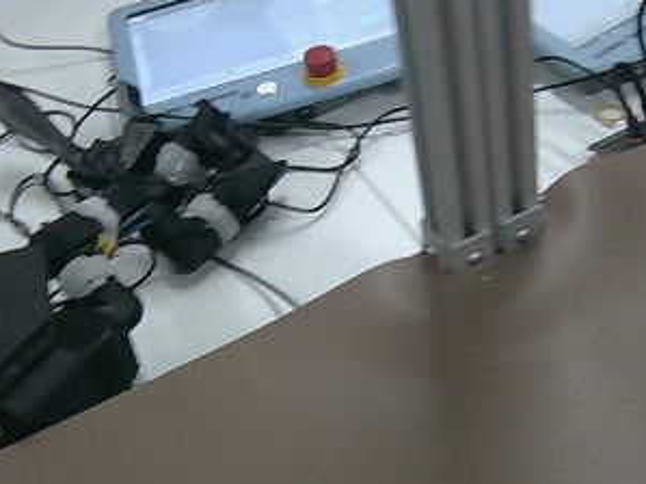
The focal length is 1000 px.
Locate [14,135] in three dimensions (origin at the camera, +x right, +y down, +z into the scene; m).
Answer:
(-0.298, -0.102, 0.994)

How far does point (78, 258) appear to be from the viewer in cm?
74.3

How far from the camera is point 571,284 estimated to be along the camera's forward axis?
0.563 meters

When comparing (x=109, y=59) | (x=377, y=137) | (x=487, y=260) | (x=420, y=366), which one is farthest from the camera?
(x=109, y=59)

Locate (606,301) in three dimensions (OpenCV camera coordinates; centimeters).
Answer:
(15.6, 3.3, 54.9)

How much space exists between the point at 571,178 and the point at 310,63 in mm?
355

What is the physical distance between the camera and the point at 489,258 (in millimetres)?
590

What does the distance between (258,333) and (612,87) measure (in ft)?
1.348

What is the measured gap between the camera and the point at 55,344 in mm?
632

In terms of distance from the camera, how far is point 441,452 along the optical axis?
494 mm

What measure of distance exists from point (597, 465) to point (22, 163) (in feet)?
2.179

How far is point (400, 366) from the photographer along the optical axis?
541 millimetres

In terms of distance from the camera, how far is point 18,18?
1.185 m

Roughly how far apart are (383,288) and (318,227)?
0.736 feet

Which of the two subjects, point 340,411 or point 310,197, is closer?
point 340,411

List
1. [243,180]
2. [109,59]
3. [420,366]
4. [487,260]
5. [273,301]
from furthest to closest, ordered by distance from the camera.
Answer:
1. [109,59]
2. [243,180]
3. [273,301]
4. [487,260]
5. [420,366]

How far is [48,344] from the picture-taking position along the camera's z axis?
62.6cm

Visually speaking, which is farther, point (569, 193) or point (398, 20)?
point (569, 193)

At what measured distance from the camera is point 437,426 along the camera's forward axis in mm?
506

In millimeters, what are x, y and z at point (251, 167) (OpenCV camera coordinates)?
(-56, -59, 807)

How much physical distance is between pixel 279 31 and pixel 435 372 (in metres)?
0.550

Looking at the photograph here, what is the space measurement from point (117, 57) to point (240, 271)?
1.134ft

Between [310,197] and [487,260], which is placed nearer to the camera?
[487,260]
